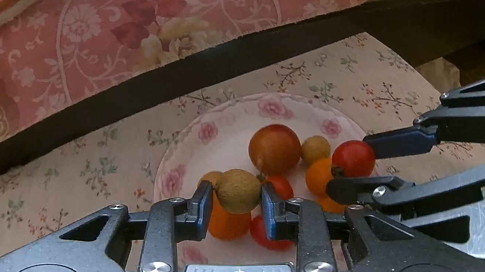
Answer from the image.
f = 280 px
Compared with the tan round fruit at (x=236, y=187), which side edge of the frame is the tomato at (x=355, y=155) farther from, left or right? Left.
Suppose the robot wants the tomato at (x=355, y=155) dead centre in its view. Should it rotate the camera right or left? Right.
